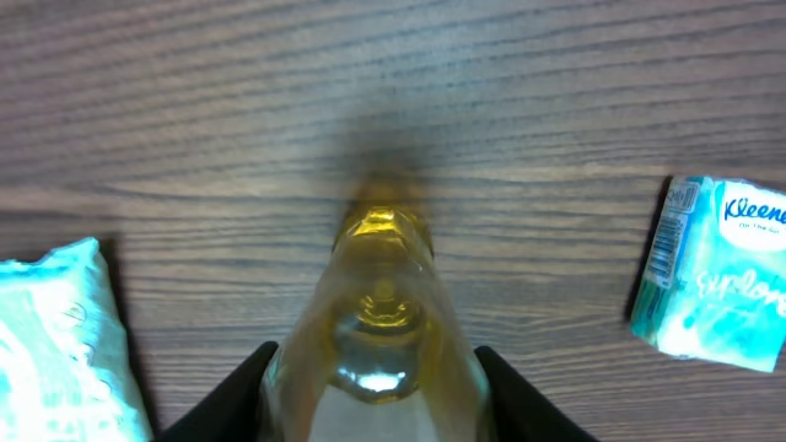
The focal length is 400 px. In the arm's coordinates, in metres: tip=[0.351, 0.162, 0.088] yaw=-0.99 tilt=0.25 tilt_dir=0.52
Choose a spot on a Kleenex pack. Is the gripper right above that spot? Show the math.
Kleenex pack: pixel (710, 302)
Going straight down, the gripper lands at: (387, 257)
Offset right in the picture ≈ 0.134 m
Offset up in the picture ≈ -0.011 m
Picture right, in the arm's axes = (cos(yaw), sin(yaw)) = (cos(-0.99), sin(-0.99)) = (0.549, -0.836)
Picture up, in the arm's axes = (-sin(yaw), cos(yaw)) = (0.836, 0.549)
Move = offset right * picture right + offset up * picture up = 0.134 * (0.549, -0.836) + (-0.011) * (0.836, 0.549) = (0.064, -0.118) m
Goal = tip + move = (0.351, 0.162) + (0.064, -0.118) = (0.415, 0.044) m
Length of the move = sqrt(0.064^2 + (-0.118)^2) = 0.134 m
Lined up (within 0.02 m)? 0.134 >= 0.02, so no
